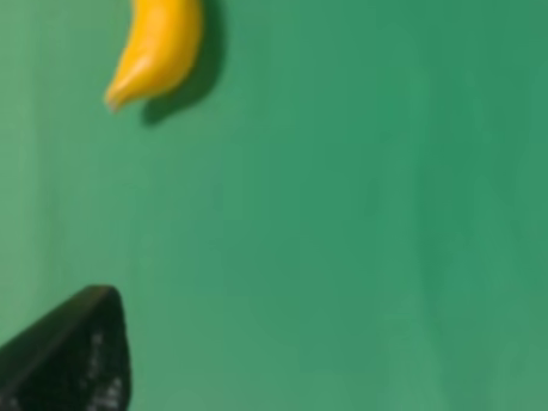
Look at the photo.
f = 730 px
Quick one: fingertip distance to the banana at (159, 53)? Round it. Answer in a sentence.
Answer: Distance from the claw tips to the banana at (159, 53) is estimated at 12 in.
